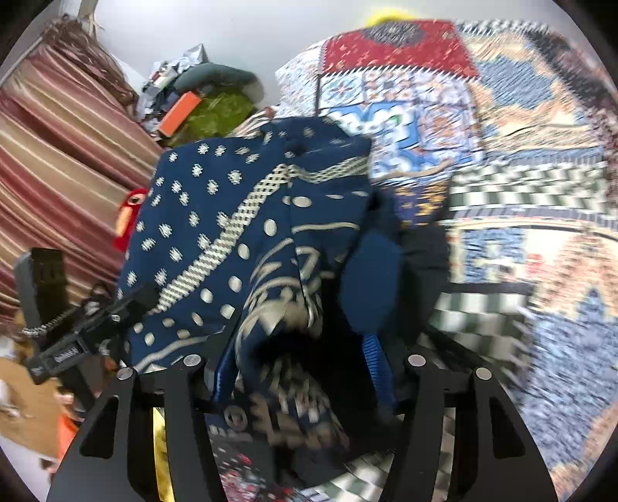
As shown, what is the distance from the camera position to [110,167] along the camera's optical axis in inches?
43.91

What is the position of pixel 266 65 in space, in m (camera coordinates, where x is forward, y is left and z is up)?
(1.047, 0.204, 1.097)

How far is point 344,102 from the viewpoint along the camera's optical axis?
27.1cm

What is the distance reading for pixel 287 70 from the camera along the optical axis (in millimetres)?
332

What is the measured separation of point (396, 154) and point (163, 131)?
129.0 cm

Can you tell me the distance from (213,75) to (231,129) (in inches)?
14.66

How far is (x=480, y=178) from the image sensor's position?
138mm

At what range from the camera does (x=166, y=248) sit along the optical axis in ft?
0.503

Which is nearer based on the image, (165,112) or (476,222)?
(476,222)

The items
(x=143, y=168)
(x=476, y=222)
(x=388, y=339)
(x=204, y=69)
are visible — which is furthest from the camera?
(x=143, y=168)

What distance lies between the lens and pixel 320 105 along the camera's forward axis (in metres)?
0.288

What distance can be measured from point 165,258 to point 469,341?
0.697 feet

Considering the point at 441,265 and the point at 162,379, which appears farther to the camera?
the point at 441,265

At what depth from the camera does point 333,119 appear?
27.9cm

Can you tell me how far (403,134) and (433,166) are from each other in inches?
2.39

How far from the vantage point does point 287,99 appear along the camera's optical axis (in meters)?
0.334

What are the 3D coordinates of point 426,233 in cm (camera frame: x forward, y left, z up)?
(14.9, -8.7, 1.5)

